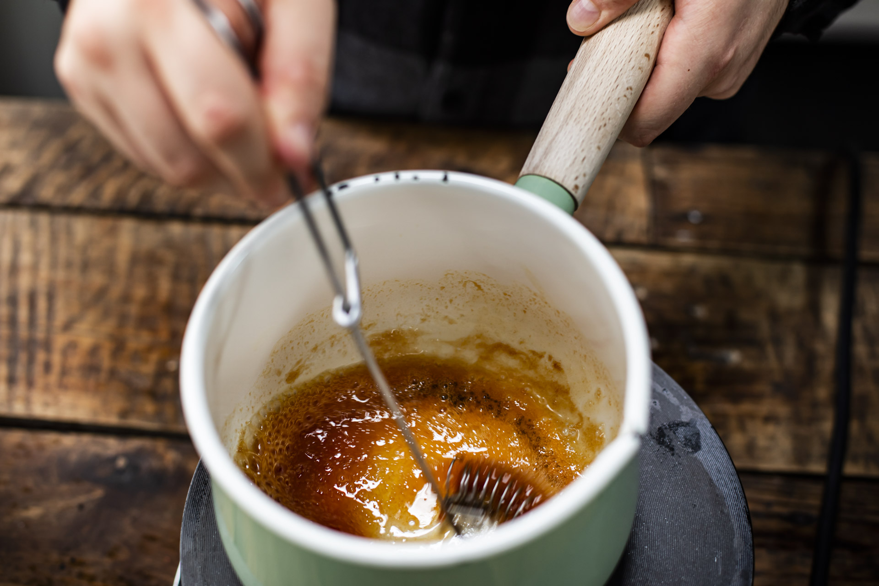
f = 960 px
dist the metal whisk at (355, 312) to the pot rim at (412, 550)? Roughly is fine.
Roughly 9 cm

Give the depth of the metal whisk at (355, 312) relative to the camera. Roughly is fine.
Roughly 34 cm

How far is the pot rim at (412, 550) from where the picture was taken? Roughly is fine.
Roughly 30 cm

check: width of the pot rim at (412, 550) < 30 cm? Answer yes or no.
Yes

